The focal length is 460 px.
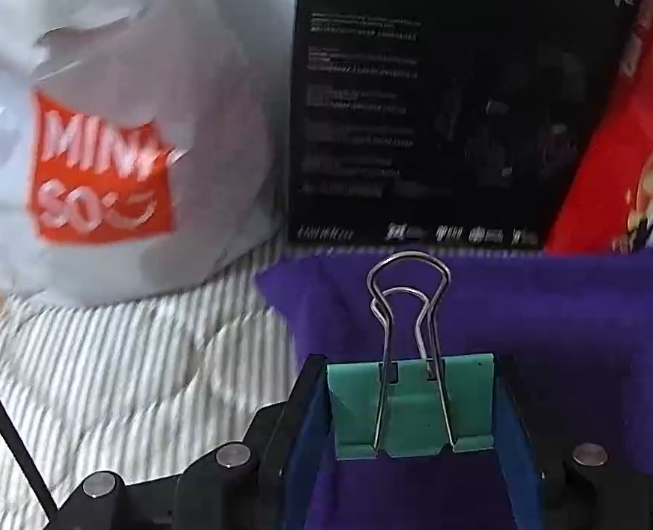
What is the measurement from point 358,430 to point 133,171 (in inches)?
6.13

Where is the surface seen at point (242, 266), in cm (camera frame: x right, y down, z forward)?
(-6.1, 0.2, 33.0)

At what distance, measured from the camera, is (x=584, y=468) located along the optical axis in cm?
6.2

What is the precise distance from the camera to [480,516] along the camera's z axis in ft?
0.677

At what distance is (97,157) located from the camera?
196mm

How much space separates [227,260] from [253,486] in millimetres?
258

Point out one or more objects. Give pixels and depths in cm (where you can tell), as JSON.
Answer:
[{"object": "striped bed", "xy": [118, 390], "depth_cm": 25.8}, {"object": "black box", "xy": [455, 105], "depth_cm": 26.1}, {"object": "white Miniso bag", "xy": [95, 120]}, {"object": "purple towel", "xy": [605, 352], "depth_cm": 27.6}, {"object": "green binder clip", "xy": [414, 405], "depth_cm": 10.9}]

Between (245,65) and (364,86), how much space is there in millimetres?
71

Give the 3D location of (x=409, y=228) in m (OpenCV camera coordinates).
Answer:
(0.061, -0.027, 0.333)

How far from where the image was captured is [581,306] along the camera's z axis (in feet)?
0.992

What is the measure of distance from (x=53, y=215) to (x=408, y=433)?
20.8 cm

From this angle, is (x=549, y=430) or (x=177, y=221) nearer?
(x=549, y=430)

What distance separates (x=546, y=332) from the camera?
0.288 metres

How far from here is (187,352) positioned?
0.281 meters

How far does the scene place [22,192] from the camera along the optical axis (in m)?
0.211

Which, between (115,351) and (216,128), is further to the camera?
(115,351)

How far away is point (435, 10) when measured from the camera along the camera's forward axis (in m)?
0.218

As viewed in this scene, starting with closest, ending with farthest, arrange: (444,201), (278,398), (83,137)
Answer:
(83,137), (278,398), (444,201)
